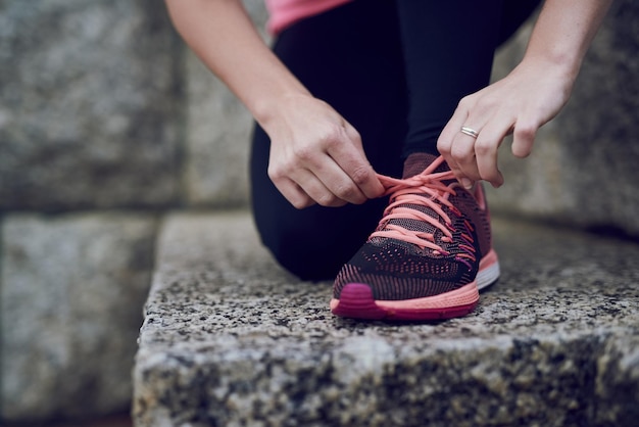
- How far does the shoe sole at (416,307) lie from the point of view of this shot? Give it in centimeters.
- 77.8 centimeters
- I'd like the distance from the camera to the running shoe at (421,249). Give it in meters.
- 0.811 meters
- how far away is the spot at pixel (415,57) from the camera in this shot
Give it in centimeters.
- 91.5 centimeters
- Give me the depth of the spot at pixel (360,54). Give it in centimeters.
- 104.5 centimeters
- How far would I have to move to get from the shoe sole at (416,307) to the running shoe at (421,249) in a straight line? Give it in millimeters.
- 61 millimeters
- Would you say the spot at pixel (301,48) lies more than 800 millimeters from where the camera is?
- Yep
